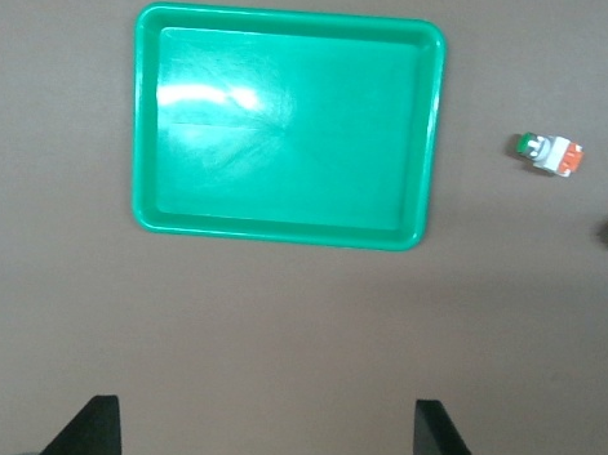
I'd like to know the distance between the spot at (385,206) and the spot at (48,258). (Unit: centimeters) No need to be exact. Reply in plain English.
The estimated distance from the spot at (48,258) to the spot at (385,206) is 42 centimeters.
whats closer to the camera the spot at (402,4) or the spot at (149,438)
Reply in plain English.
Measured from the camera, the closer of the spot at (402,4) and the spot at (149,438) is the spot at (402,4).
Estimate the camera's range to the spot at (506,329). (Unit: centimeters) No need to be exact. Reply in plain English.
The camera's distance to the spot at (506,329) comes out to 62 centimeters.
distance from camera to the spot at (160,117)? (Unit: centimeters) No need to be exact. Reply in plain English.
The depth of the spot at (160,117) is 58 centimeters.
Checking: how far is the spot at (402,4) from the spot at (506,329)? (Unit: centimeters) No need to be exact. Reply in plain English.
The real-world distance between the spot at (402,4) and the spot at (506,329) is approximately 41 centimeters.
